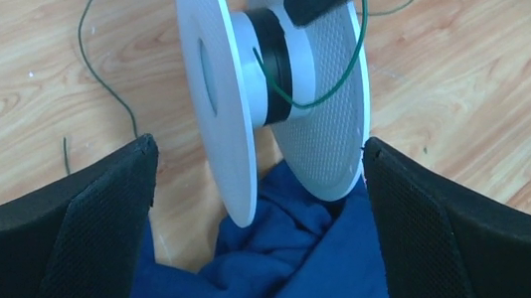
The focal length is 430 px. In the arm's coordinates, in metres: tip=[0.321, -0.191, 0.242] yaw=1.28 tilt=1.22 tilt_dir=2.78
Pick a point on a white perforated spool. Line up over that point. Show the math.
White perforated spool: at (321, 139)
Spot straight below the gripper: (220, 189)
Gap right in the image: about 0.063 m
Gap up in the image: about 0.033 m
Image right, in the arm's axes = (cos(yaw), sin(yaw)) = (cos(1.28), sin(1.28)) = (0.287, 0.958)
Image up, in the arm's axes = (-sin(yaw), cos(yaw)) = (-0.958, 0.287)
Move = gap right * image right + gap up * image up = 0.063 * (0.287, 0.958) + 0.033 * (-0.958, 0.287) = (-0.014, 0.070) m
Goal = tip + move = (0.321, -0.191) + (-0.014, 0.070) = (0.307, -0.121) m
Distance to move = sqrt((-0.014)^2 + 0.070^2) = 0.071 m
Lined up to begin with (within 0.02 m)? 0.071 >= 0.02, so no
